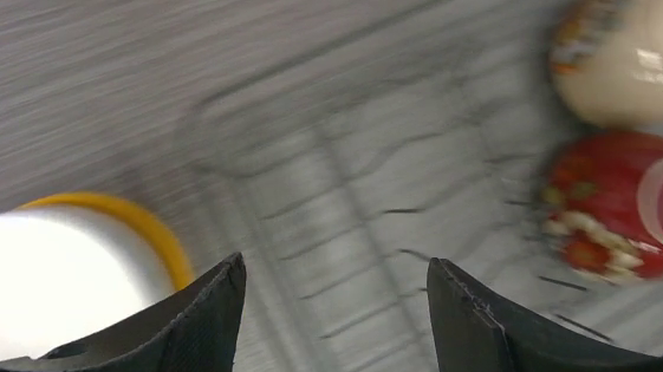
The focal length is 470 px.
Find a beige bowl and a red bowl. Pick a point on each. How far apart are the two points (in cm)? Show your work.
Beige bowl: at (637, 54), depth ≈ 29.6 cm
Red bowl: at (639, 208), depth ≈ 28.5 cm
Gap in the image plane ≈ 9.9 cm
Depth gap = 29.6 - 28.5 = 1.1 cm
Distance = √(gap in the image plane² + depth gap²) = √(9.9² + 1.1²) = 10.0 cm
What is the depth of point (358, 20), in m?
0.341
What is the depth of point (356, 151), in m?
0.340
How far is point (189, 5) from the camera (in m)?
0.320
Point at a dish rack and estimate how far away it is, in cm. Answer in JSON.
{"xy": [388, 151], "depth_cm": 34.4}
